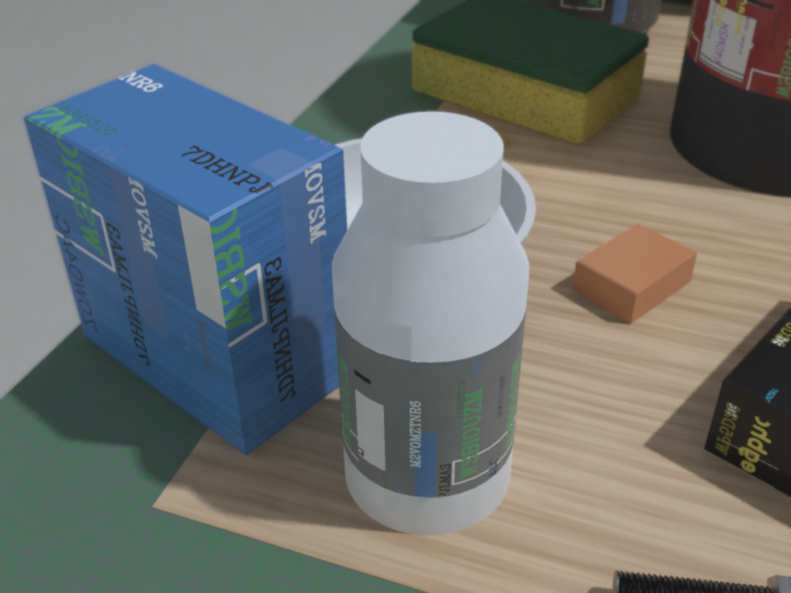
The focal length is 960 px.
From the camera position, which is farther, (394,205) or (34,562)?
(34,562)

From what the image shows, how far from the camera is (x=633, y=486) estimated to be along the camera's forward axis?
0.257m

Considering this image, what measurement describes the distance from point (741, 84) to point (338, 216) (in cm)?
18.3

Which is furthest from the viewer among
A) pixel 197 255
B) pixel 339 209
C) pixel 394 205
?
pixel 339 209

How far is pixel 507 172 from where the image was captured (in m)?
0.330

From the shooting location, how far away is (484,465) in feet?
0.773

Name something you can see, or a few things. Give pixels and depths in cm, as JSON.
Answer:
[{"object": "block", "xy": [634, 272], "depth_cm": 31.1}, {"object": "bottle", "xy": [429, 325], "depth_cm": 20.2}]

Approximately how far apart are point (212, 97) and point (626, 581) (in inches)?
6.53

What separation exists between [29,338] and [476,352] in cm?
163.3

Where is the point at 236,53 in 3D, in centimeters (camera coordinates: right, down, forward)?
(-43.6, -66.7, 263.4)

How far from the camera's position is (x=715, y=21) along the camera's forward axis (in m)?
0.354

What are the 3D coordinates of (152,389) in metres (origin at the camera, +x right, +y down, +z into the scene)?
(-0.074, 0.028, 0.290)

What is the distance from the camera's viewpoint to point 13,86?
2489mm

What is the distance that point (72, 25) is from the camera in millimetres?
2805

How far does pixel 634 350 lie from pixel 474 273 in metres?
0.117

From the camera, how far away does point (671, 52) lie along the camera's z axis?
18.65 inches

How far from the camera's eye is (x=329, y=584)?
235 millimetres

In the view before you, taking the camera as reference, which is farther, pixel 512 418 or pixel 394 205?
pixel 512 418
